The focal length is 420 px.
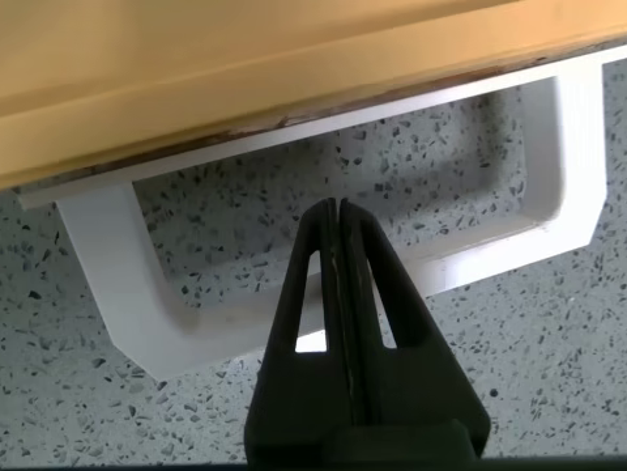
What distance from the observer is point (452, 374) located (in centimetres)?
7.6

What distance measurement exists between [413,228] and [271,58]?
10.9 cm

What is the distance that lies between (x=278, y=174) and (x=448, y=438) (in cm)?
10.3

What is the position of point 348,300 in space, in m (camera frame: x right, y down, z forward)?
(0.008, 0.014, 0.093)

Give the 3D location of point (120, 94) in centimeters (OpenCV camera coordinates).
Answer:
(-2.9, -2.1, 6.1)

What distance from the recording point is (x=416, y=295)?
0.094 m

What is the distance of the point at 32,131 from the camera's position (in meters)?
0.060

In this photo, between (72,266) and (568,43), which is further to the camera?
(72,266)

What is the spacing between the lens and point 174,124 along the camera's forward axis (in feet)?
0.207

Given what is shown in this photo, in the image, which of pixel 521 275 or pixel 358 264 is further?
pixel 521 275

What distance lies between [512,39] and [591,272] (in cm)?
14.9

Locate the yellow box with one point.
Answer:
(154, 79)

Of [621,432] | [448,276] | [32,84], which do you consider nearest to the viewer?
[32,84]

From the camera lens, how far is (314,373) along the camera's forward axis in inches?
3.06

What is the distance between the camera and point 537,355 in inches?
7.38

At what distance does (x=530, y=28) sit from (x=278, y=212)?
94 millimetres

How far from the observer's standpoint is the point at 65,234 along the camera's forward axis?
0.442ft

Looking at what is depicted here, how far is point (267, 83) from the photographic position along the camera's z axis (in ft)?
0.215
